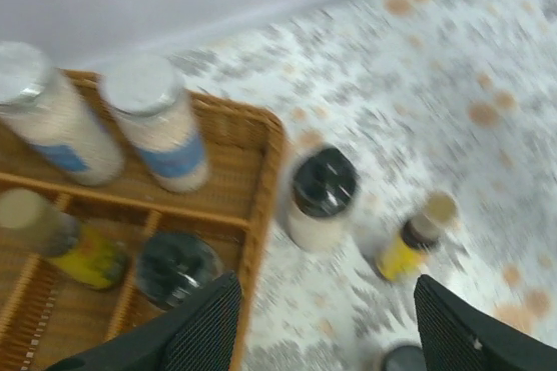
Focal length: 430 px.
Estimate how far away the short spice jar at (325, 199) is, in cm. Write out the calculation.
Physical size ≈ 5.1 cm
Edges: (291, 191), (350, 206)
Size in the image = √((350 - 291)² + (206 - 191)²) = 61 px
Depth = focal length × physical size / size in the image = 430 × 5.1 / 61 = 36.0 cm
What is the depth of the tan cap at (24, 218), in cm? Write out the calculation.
Physical size ≈ 3.1 cm
Edges: (12, 236), (40, 196)
Size in the image = √((40 - 12)² + (236 - 196)²) = 49 px
Depth = focal length × physical size / size in the image = 430 × 3.1 / 49 = 27.2 cm
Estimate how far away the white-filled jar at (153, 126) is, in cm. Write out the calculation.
Physical size ≈ 5.6 cm
Edges: (130, 140), (189, 107)
Size in the image = √((189 - 130)² + (140 - 107)²) = 68 px
Depth = focal length × physical size / size in the image = 430 × 5.6 / 68 = 35.4 cm
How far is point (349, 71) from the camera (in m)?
0.550
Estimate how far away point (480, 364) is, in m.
0.085
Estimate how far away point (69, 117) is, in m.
0.357
